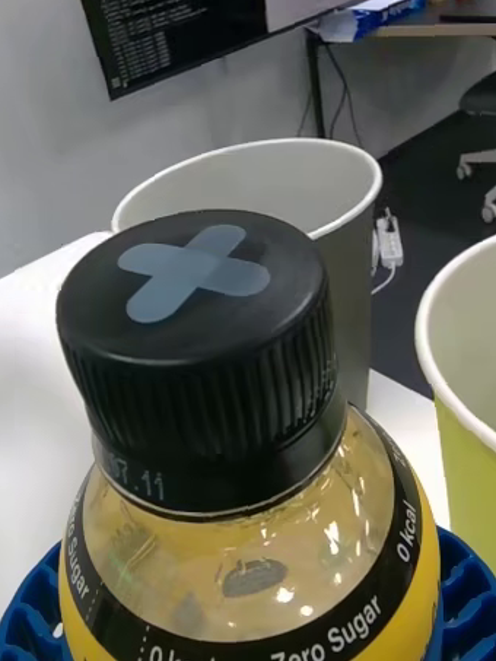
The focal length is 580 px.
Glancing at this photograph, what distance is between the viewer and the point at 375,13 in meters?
1.888

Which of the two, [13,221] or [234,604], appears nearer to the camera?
[234,604]

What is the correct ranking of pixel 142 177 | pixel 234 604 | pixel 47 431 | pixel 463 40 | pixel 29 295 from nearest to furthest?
pixel 234 604 < pixel 47 431 < pixel 29 295 < pixel 142 177 < pixel 463 40

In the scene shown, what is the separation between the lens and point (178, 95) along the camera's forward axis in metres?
1.965

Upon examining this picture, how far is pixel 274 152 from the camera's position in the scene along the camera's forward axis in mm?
523

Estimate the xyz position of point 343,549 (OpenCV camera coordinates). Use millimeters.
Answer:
(15, 34, 88)

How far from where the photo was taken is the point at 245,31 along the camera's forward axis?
1719 mm

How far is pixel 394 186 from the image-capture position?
2.641 metres

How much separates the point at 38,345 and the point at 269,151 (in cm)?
42.0

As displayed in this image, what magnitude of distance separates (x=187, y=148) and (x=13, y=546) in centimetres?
177.7

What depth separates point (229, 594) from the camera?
0.084m

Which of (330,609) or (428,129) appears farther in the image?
(428,129)

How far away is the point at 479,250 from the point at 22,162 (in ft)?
5.458

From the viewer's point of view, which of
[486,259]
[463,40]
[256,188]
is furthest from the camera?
[463,40]

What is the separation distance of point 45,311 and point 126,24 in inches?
39.00

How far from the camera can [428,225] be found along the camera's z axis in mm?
2321

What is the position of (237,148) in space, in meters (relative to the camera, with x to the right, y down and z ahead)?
(-0.010, -0.166, 0.525)

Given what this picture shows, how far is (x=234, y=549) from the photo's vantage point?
8.5cm

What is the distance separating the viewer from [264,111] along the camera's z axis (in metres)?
2.247

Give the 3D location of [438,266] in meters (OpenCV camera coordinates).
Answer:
(0.695, -0.234, 2.079)

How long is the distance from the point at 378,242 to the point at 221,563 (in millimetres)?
2217

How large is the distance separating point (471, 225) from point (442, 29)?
763 millimetres

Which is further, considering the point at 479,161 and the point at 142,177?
the point at 479,161
